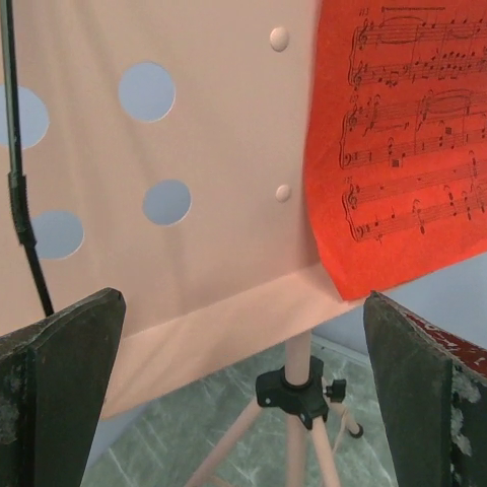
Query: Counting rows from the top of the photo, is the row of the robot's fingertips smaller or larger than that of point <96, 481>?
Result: smaller
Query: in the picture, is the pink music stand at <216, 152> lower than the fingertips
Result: no
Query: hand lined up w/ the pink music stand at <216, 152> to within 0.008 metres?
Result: no
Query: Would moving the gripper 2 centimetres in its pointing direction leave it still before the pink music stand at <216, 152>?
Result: yes
